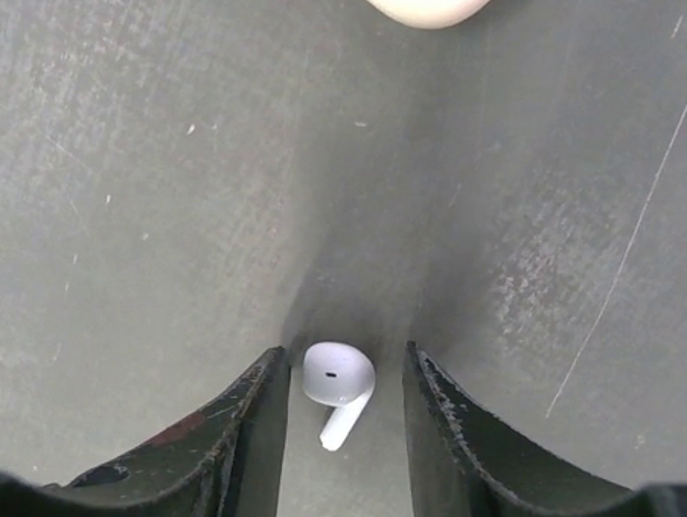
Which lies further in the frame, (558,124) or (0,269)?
(0,269)

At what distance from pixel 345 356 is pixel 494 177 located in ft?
0.18

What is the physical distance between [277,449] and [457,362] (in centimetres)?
5.6

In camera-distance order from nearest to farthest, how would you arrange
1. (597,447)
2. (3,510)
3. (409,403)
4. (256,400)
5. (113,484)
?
(3,510) → (113,484) → (256,400) → (409,403) → (597,447)

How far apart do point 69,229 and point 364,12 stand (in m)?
0.09

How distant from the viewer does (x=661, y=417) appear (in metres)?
0.15

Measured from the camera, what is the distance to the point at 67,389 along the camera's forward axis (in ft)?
0.54

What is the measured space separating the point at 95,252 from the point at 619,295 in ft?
0.42

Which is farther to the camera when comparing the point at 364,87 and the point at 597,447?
the point at 597,447

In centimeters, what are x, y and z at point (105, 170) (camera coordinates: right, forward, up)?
(-5.6, 14.4, 2.1)

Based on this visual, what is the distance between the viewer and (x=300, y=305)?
14.9 cm

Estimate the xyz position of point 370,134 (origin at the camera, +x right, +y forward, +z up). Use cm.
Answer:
(0.6, 13.4, 2.7)

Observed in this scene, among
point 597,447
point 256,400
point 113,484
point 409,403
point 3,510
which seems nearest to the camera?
point 3,510

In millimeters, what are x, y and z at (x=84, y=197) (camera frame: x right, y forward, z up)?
(-63, 147, 15)

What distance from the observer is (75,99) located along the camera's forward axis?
0.458 ft

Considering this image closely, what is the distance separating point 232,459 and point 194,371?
0.08 m

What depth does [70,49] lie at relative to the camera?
5.36 inches

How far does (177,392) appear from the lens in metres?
0.16

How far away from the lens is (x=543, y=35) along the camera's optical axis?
4.87 inches

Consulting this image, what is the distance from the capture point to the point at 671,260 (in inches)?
5.30

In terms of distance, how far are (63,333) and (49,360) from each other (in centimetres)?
1.0

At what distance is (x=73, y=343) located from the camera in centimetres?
16.0

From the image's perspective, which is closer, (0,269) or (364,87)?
(364,87)
